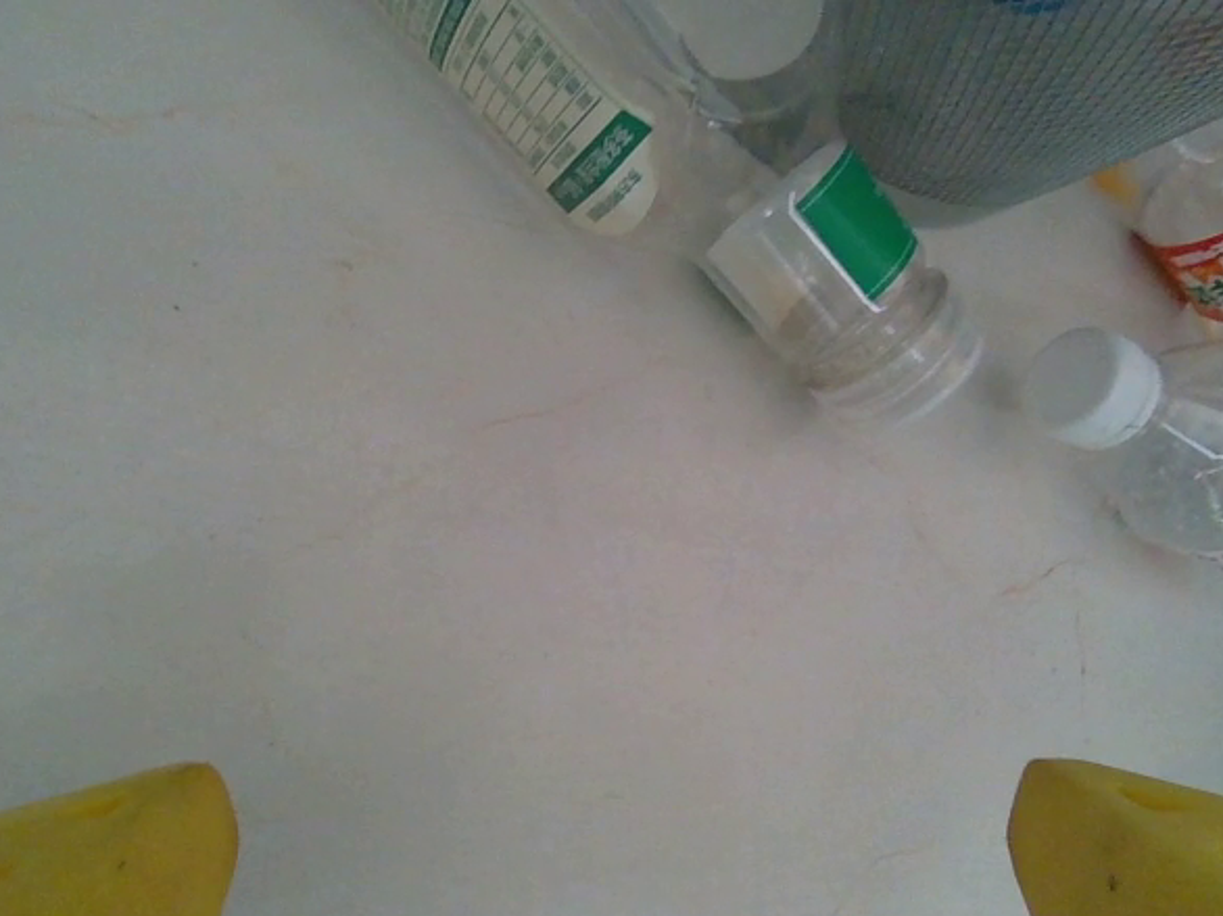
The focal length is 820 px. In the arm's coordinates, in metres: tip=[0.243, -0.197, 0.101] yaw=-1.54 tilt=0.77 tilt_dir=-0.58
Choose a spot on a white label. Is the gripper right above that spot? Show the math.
White label: pixel (579, 140)
Spot straight below the gripper: (420, 730)
Gap right in the image: about 0.017 m
Gap up in the image: about 0.113 m
Image right, in the arm's axes = (cos(yaw), sin(yaw)) = (cos(-1.54), sin(-1.54)) = (0.031, -1.000)
Image up, in the arm's axes = (-sin(yaw), cos(yaw)) = (1.000, 0.031)
Move = gap right * image right + gap up * image up = 0.017 * (0.031, -1.000) + 0.113 * (1.000, 0.031) = (0.114, -0.013) m
Target = tip + move = (0.243, -0.197) + (0.114, -0.013) = (0.357, -0.210) m
Distance to move = sqrt(0.114^2 + (-0.013)^2) = 0.115 m
Lined up (within 0.02 m)? 0.115 >= 0.02, so no
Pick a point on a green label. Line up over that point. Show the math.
Green label: pixel (848, 213)
Spot straight below the gripper: (420, 730)
Gap right in the image: about 0.071 m
Gap up in the image: about 0.103 m
Image right, in the arm's axes = (cos(yaw), sin(yaw)) = (cos(-1.54), sin(-1.54)) = (0.031, -1.000)
Image up, in the arm's axes = (-sin(yaw), cos(yaw)) = (1.000, 0.031)
Move = gap right * image right + gap up * image up = 0.071 * (0.031, -1.000) + 0.103 * (1.000, 0.031) = (0.105, -0.068) m
Target = tip + move = (0.243, -0.197) + (0.105, -0.068) = (0.348, -0.265) m
Distance to move = sqrt(0.105^2 + (-0.068)^2) = 0.125 m
Lined up before moving (within 0.02 m)? 0.125 >= 0.02, so no
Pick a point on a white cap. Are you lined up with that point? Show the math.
White cap: pixel (1094, 384)
Spot straight below the gripper: (420, 730)
Gap right in the image: about 0.168 m
Gap up in the image: about 0.082 m
Image right, in the arm's axes = (cos(yaw), sin(yaw)) = (cos(-1.54), sin(-1.54)) = (0.031, -1.000)
Image up, in the arm's axes = (-sin(yaw), cos(yaw)) = (1.000, 0.031)
Move = gap right * image right + gap up * image up = 0.168 * (0.031, -1.000) + 0.082 * (1.000, 0.031) = (0.087, -0.165) m
Target = tip + move = (0.243, -0.197) + (0.087, -0.165) = (0.330, -0.362) m
Distance to move = sqrt(0.087^2 + (-0.165)^2) = 0.187 m
Lined up (within 0.02 m)? 0.187 >= 0.02, so no
